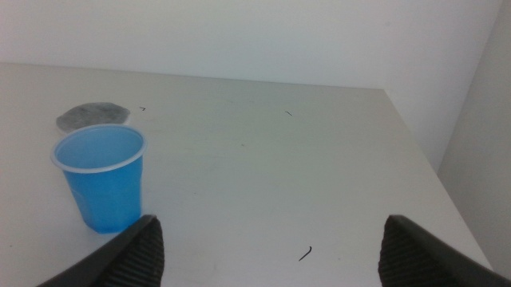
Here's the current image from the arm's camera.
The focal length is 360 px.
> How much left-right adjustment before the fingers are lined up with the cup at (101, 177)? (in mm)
left 122 millimetres
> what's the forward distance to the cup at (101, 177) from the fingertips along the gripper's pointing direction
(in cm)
14.5 centimetres
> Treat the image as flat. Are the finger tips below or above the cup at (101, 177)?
below
